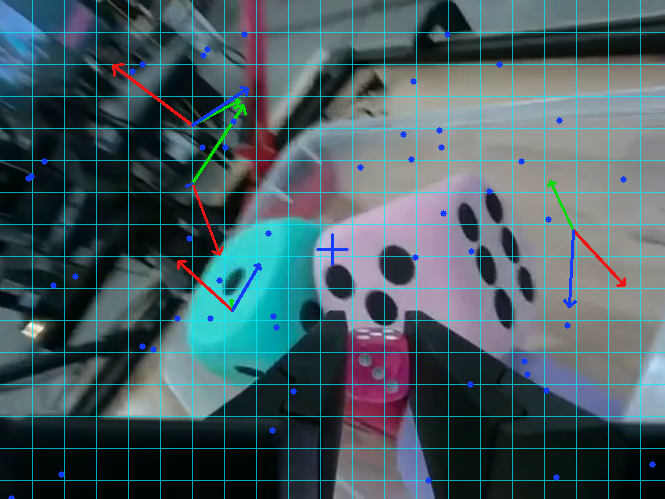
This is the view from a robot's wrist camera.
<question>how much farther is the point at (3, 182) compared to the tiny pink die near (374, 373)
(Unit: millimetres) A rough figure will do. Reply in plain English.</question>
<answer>Close to 274 mm.</answer>
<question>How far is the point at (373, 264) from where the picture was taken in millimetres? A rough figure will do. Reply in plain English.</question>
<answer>189 mm, roughly.</answer>
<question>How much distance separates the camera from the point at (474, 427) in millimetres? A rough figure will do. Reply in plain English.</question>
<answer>About 65 mm from the camera.</answer>
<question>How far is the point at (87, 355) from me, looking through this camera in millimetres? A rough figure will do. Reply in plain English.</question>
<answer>Close to 599 mm.</answer>
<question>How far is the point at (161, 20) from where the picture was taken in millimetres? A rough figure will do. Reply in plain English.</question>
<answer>Maybe 4431 mm.</answer>
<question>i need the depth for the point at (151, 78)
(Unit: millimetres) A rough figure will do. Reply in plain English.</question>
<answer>Somewhere near 1067 mm.</answer>
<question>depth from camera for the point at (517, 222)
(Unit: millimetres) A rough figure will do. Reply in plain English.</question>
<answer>I'd say 217 mm.</answer>
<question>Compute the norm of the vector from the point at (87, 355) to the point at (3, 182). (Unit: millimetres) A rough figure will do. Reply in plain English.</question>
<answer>Somewhere around 304 mm.</answer>
